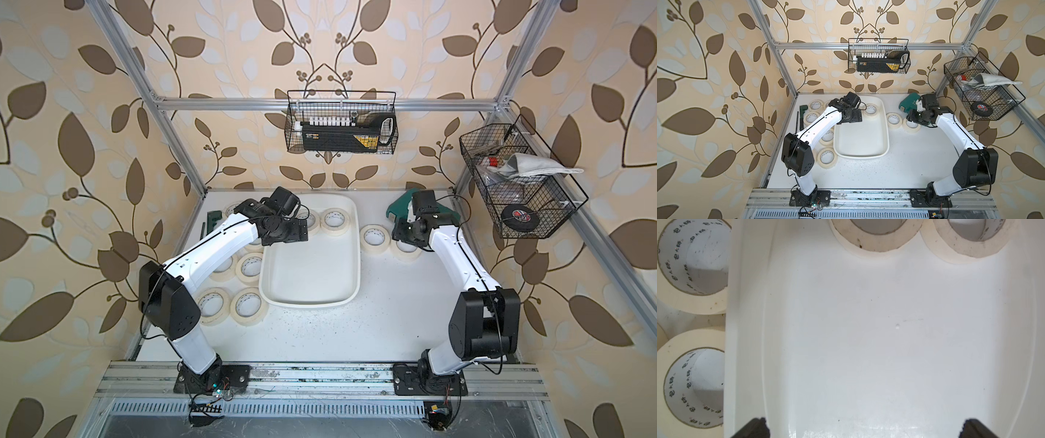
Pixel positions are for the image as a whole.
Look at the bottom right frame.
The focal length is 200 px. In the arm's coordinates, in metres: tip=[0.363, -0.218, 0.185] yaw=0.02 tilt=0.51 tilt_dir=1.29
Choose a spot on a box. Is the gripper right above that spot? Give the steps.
Box: pixel (889, 338)
Going straight down, the gripper lands at: (844, 357)
Error right in the image: about 0.058 m
Error up in the image: about 0.023 m
Image right, in the arm's axes = (cos(yaw), sin(yaw)) = (cos(0.02), sin(0.02)) = (1.000, 0.020)
Image up, in the arm's axes = (-sin(yaw), cos(yaw)) = (-0.020, 1.000)
Move = error right * image right + error up * image up = 0.058 * (1.000, 0.020) + 0.023 * (-0.020, 1.000) = (0.058, 0.024) m
Goal = tip + move = (0.363, -0.218) + (0.058, 0.024) = (0.421, -0.194) m
Length of the move = sqrt(0.058^2 + 0.024^2) = 0.063 m
Lined up (within 0.02 m)? 0.063 >= 0.02, so no
